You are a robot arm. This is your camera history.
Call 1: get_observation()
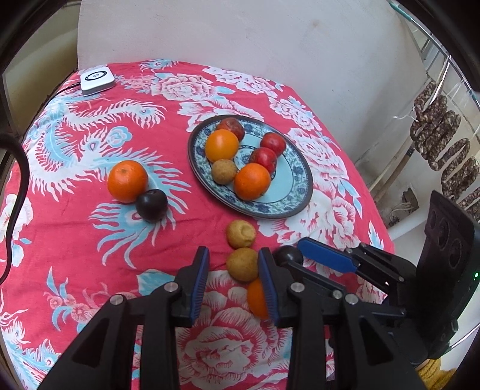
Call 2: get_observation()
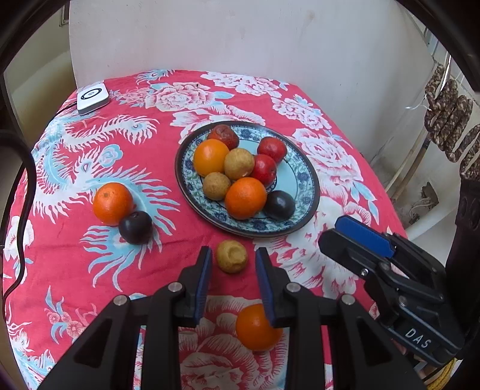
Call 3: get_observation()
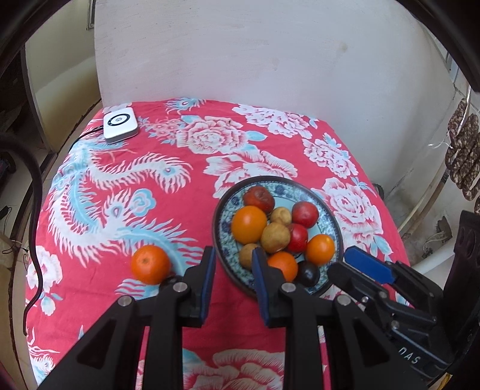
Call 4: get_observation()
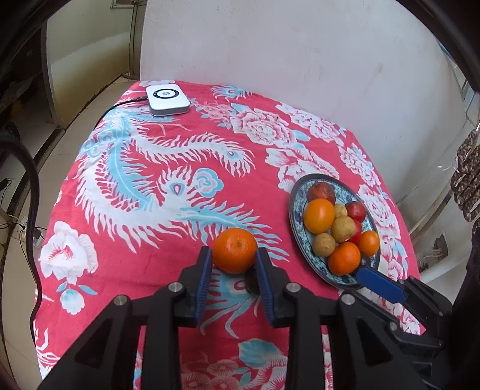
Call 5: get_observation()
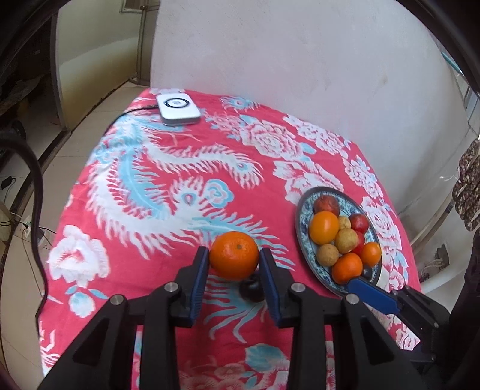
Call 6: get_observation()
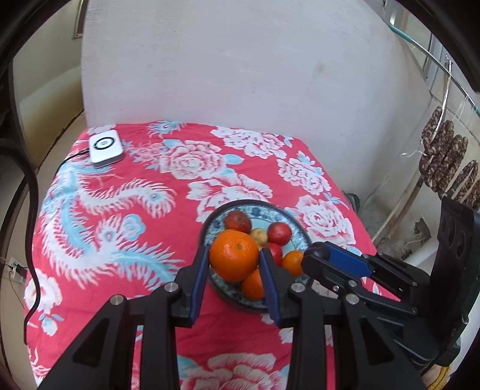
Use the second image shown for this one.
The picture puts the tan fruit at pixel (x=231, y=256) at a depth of 12.3 cm.
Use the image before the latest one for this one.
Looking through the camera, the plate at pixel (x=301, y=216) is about 19.1 cm away.
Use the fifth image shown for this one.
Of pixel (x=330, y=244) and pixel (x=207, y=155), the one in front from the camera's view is pixel (x=330, y=244).
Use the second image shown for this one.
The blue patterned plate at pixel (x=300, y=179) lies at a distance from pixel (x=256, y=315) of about 14.9 cm.
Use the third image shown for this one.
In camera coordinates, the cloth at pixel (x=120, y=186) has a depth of 19.5 cm.
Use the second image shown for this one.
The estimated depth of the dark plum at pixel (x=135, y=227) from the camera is 11.7 cm.
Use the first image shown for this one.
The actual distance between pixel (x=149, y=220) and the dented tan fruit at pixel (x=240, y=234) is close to 7.0 cm.
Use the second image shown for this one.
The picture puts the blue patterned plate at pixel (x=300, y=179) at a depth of 19.3 cm.
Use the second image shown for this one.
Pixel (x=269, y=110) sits 28.1 cm from the camera.
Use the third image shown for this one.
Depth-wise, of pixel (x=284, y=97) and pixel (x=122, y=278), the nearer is pixel (x=122, y=278).
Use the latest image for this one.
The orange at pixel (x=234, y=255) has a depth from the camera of 11.0 cm.
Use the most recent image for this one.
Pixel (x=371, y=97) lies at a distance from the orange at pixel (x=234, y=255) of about 65.7 cm.
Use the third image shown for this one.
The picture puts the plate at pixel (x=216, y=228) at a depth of 17.1 cm.
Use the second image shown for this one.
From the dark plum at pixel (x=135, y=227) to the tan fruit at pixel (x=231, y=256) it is 7.1 cm.
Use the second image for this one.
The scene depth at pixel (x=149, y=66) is 27.7 cm.
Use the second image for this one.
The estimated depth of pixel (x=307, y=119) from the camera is 29.8 cm.
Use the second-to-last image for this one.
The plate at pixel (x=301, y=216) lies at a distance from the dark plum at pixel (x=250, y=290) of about 10.2 cm.
